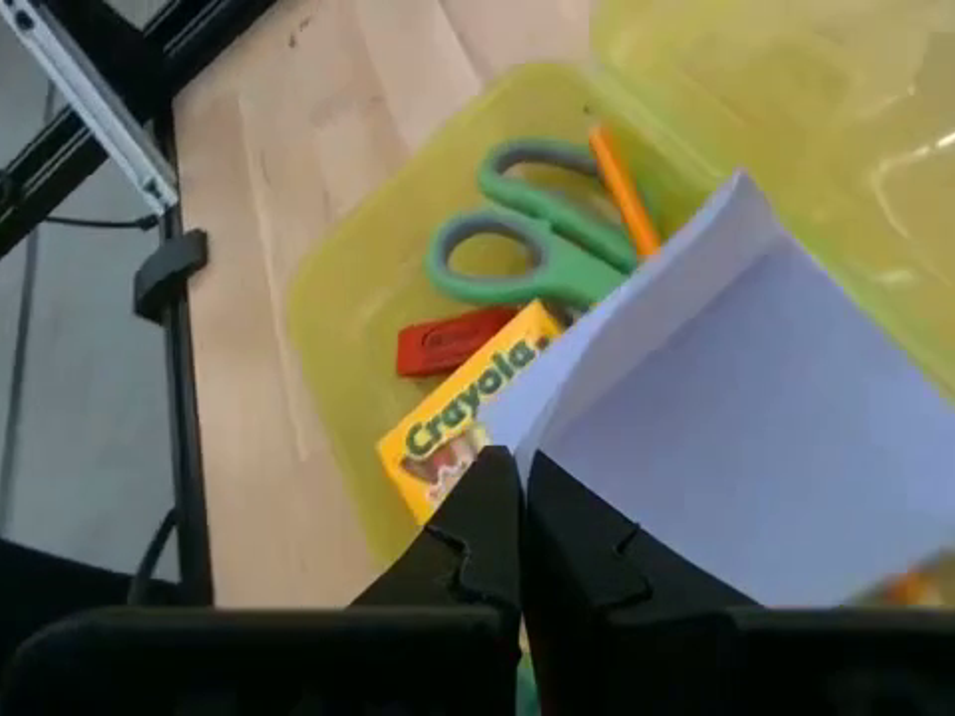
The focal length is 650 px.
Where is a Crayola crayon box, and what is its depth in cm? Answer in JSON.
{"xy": [428, 450], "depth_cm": 19.8}
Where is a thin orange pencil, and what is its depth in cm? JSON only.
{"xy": [617, 179], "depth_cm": 20.0}
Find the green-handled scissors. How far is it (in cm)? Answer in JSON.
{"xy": [577, 245], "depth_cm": 21.4}
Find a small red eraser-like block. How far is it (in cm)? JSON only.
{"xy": [442, 345], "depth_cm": 23.5}
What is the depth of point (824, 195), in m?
0.192
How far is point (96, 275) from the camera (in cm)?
193.3
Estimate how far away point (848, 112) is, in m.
0.197
